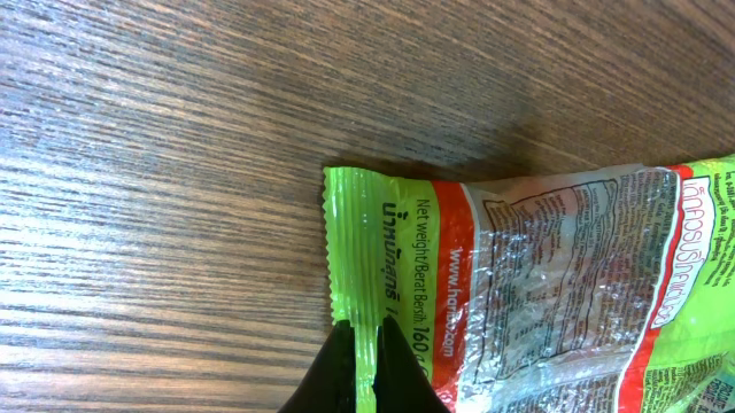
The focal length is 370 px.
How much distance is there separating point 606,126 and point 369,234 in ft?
0.264

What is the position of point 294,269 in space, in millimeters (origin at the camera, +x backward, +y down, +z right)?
(-101, 17, -20)

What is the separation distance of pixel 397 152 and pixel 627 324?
9.3 centimetres

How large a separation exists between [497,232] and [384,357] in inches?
1.67

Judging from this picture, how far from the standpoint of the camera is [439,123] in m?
0.096

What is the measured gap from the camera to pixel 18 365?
90mm

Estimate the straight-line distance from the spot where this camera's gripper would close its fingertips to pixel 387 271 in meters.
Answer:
0.018

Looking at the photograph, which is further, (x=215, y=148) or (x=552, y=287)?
(x=552, y=287)

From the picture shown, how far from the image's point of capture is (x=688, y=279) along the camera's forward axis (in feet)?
0.379

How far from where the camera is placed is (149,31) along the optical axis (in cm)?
7.1

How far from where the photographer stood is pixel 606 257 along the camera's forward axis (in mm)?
107

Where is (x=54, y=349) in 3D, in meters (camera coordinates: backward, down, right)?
(-0.091, 0.035, -0.078)

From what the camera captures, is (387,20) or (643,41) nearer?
(387,20)

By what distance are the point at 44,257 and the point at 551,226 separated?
0.399 feet

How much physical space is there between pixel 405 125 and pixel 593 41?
0.057 metres

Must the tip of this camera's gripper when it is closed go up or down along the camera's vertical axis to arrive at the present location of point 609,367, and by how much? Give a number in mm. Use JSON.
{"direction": "down", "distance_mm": 20}

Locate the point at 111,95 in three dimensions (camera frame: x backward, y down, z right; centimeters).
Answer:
(-7.4, -2.2, -5.1)

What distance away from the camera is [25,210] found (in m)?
0.077

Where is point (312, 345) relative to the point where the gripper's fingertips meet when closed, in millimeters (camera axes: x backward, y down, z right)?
(-19, 9, -16)

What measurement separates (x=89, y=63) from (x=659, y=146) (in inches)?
6.24

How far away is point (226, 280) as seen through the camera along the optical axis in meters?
0.097

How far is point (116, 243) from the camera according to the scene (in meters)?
0.085

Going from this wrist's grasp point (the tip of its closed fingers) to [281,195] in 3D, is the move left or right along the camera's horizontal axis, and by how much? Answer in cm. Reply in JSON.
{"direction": "left", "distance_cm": 2.0}

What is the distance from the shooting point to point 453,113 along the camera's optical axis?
0.096 meters

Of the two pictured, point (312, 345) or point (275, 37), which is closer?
point (275, 37)
